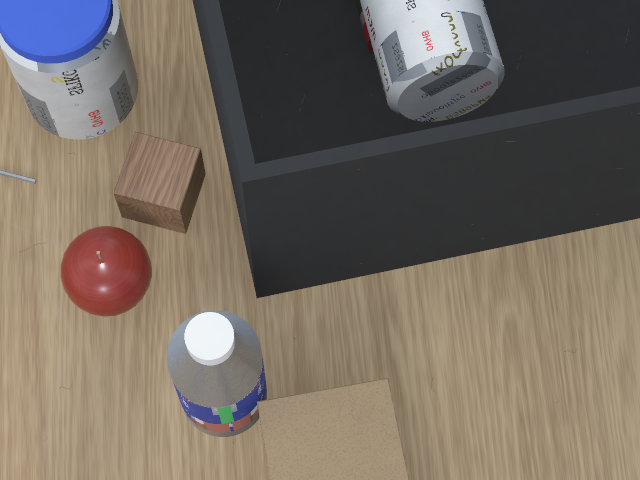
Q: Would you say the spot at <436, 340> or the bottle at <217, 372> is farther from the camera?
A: spot at <436, 340>
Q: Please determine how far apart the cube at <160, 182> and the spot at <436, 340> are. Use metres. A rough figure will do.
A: 0.23
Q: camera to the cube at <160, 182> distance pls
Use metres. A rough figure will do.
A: 1.01
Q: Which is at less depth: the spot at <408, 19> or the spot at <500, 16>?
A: spot at <408, 19>
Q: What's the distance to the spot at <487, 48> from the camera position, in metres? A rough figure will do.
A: 0.93
